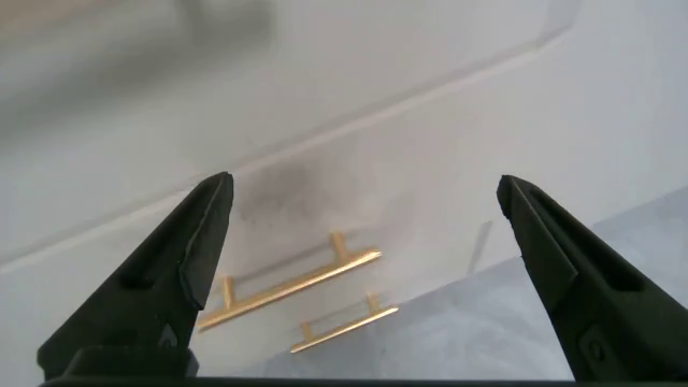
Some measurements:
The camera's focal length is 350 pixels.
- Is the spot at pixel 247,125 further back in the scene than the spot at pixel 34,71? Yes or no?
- Yes.
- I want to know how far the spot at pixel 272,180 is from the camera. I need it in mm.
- 252 millimeters.
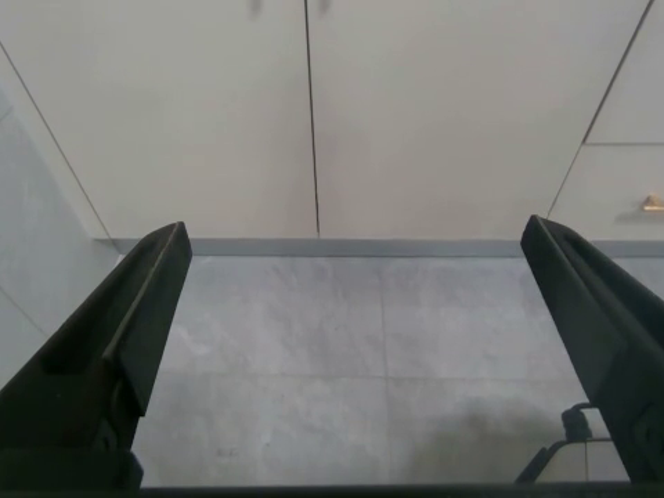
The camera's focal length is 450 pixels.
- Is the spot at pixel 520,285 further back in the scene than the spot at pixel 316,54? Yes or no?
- Yes.
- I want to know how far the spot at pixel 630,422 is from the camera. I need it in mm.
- 83 millimeters.
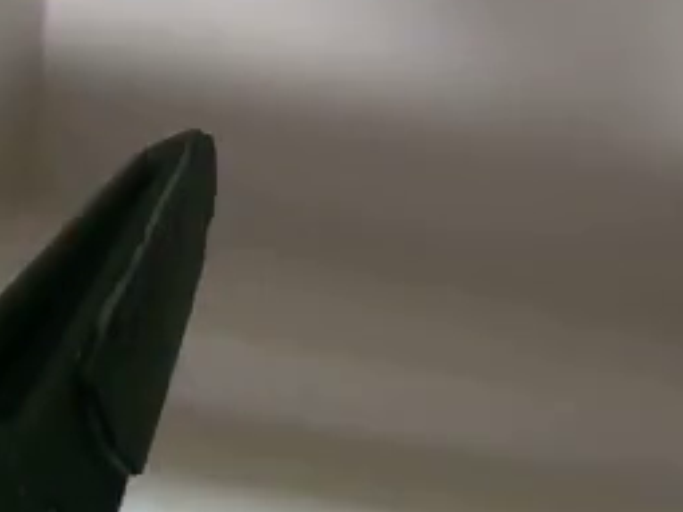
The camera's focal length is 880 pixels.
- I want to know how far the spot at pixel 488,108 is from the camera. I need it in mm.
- 348 millimeters.
